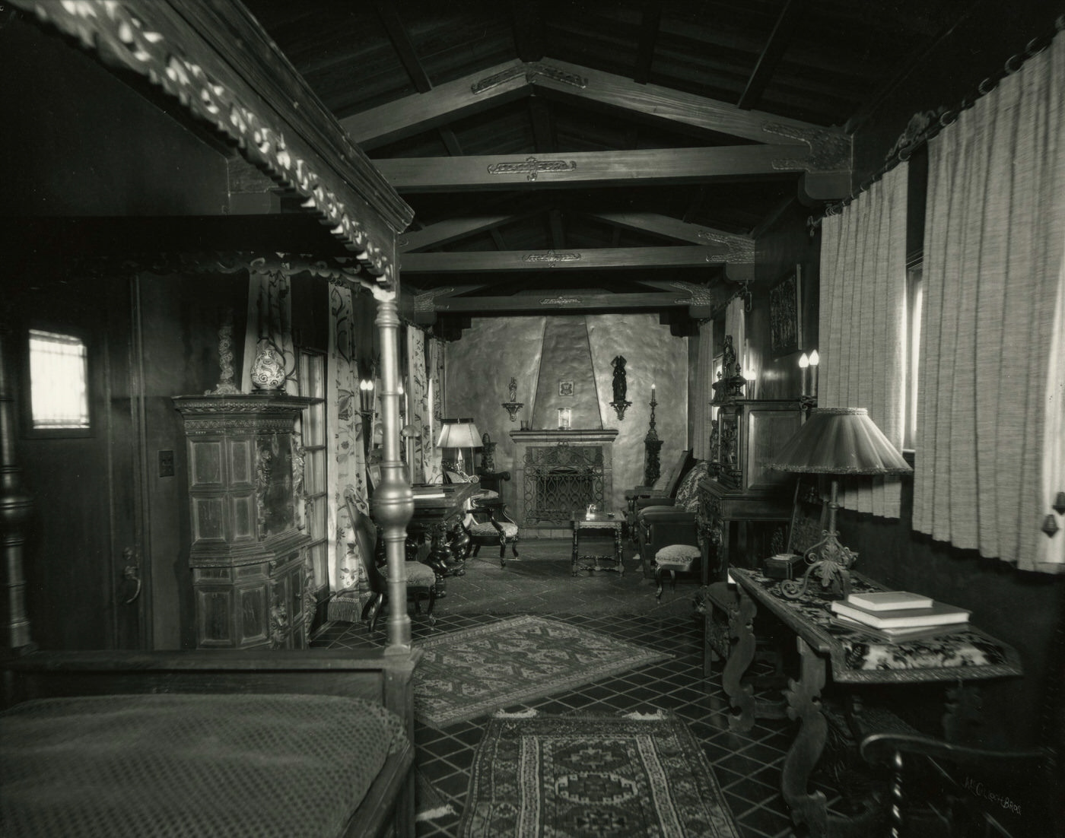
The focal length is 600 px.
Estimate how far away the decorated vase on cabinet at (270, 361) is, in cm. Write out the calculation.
Edges: (267, 339), (267, 391)
True span ≈ 34.2 cm
Span in the image = 391 - 339 = 52 px
Depth = focal length * true span / span in the image = 600 * 34.2 / 52 = 394.6 cm
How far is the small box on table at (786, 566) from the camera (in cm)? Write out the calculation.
Edges: (763, 568), (803, 565)
True span ≈ 22.7 cm
Span in the image = sqrt((803 - 763)^2 + (568 - 565)^2) = 40 px
Depth = focal length * true span / span in the image = 600 * 22.7 / 40 = 340.5 cm
